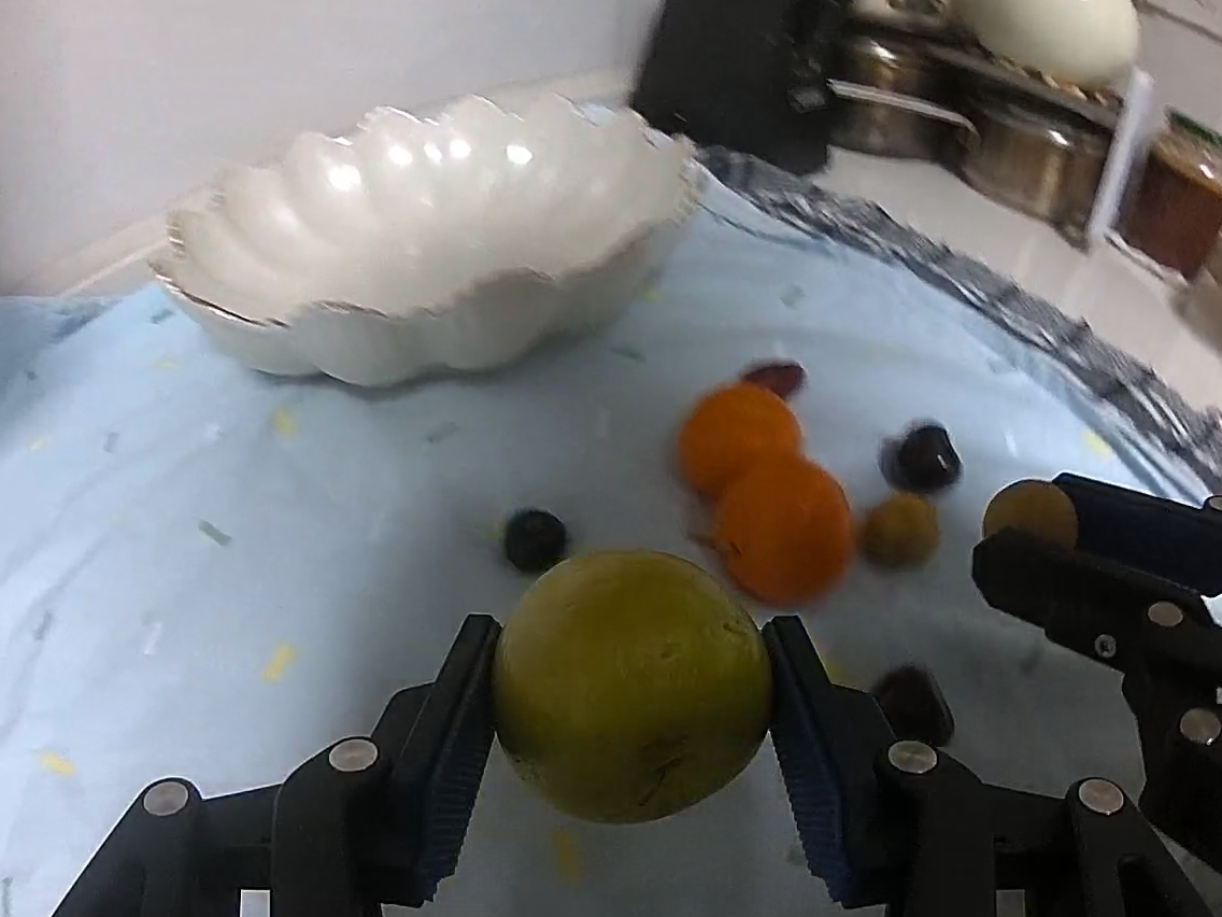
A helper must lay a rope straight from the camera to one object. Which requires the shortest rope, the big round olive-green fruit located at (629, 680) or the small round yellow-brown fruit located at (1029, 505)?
the big round olive-green fruit
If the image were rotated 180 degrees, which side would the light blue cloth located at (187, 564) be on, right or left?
right
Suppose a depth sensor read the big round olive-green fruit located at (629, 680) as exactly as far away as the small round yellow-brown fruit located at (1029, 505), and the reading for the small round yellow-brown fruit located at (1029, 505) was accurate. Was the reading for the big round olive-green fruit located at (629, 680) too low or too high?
too high
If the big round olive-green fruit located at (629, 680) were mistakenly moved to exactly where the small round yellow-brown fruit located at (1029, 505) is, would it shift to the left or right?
right
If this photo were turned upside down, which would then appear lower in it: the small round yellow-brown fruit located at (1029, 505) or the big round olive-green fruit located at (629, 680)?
the small round yellow-brown fruit
